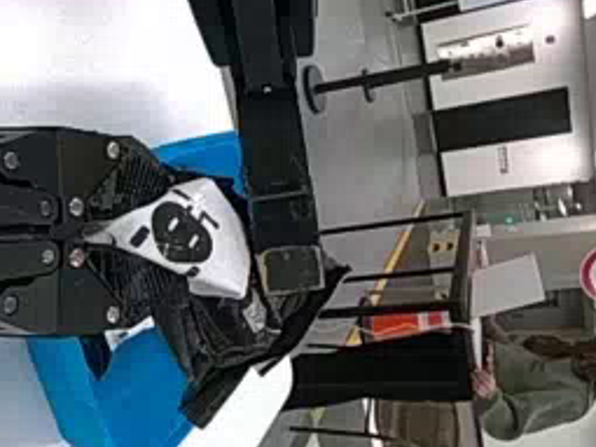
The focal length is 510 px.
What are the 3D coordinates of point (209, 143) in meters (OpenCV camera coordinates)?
(-0.089, -0.081, 0.528)

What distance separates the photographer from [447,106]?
6.753m

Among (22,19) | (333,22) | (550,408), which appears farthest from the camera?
(333,22)

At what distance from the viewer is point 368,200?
428.6 cm

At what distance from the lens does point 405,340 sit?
2115 millimetres

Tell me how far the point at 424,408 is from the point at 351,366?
2.367 ft

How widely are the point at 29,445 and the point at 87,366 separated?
84 mm

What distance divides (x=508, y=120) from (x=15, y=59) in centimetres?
695.1

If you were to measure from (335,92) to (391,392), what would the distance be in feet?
8.357

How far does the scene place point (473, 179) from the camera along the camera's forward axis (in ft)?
22.702

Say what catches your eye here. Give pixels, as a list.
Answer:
- packet [206,237]

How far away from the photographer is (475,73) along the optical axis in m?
6.510

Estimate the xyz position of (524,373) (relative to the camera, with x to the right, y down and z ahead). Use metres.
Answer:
(0.803, 0.530, 1.730)

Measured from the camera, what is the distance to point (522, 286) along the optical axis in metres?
1.648

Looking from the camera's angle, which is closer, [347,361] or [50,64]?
[50,64]

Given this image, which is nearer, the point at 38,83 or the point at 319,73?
the point at 38,83

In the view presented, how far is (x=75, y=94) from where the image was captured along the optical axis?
1.522 feet

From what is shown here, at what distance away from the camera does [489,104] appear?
6559 mm
